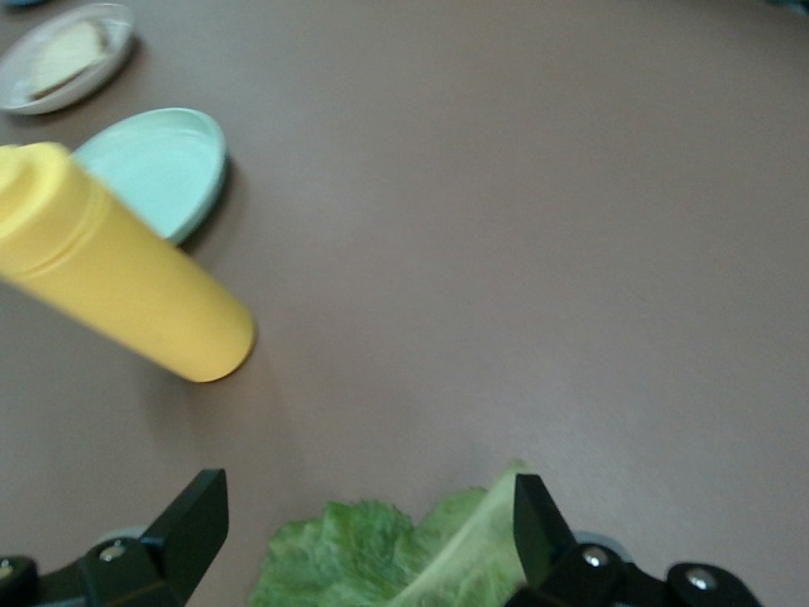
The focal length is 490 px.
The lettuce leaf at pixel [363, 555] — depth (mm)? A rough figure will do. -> 250 mm
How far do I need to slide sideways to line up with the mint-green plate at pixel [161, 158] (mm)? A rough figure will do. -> left by 224 mm
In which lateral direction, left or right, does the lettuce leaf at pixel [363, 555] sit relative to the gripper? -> left
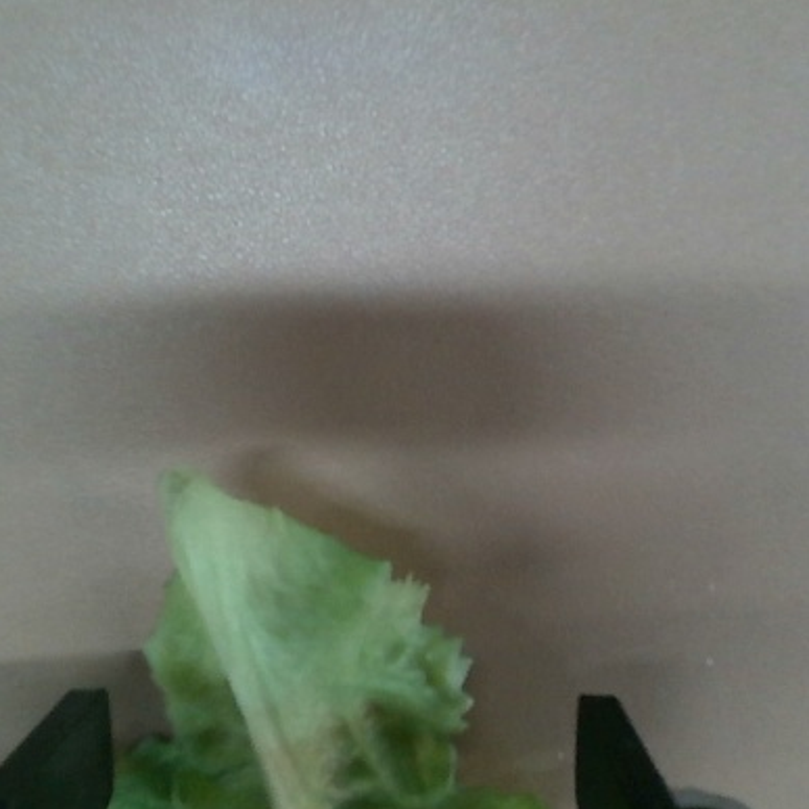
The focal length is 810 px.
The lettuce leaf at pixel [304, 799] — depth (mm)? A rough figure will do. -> 146 mm
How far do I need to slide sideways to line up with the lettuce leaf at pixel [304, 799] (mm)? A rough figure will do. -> left by 7 mm
